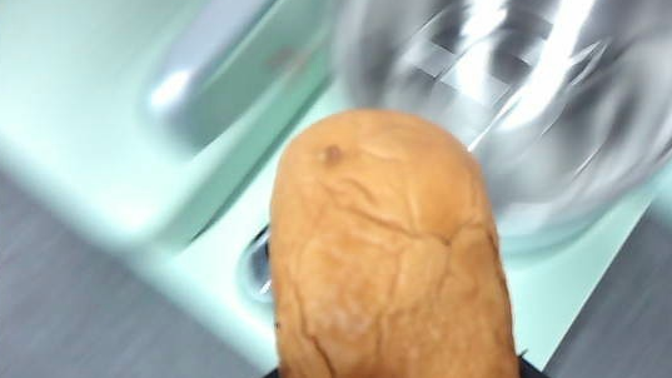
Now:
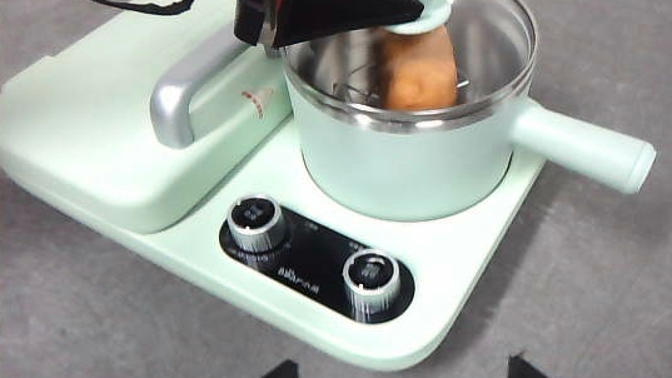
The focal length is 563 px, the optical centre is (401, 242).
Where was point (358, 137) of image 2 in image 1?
hidden
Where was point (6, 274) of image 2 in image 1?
[0, 250]
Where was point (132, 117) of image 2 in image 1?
[116, 97]
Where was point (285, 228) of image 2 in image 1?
hidden
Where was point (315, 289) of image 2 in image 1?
hidden
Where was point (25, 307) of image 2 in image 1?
[26, 297]
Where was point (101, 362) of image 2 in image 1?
[116, 377]
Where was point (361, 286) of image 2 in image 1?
out of view
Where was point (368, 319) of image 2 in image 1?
out of view
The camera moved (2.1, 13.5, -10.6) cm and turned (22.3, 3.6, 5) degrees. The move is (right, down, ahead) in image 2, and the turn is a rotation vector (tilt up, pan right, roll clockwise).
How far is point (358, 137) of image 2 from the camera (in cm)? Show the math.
In image 1: hidden, so can't triangulate
Depth by eye: about 32.1 cm
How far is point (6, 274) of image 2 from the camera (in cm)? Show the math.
In image 1: (0, 250)
Lens distortion: small
Without the rotation = (0, 250) rotated by (-22.3, -3.6, -5) degrees = (-89, 533)
Parallax in y = 533 - 274 = 259 px
Pixels from centre = 533 - 242 = 291 px
Depth = (focal length * move down - pixels from centre * move ahead) / parallax = (563 * 13.5 - 291 * (-10.6)) / 259 = (7600.5 - (-3084.6)) / 259 = 10685.1 / 259 = 41.3 cm
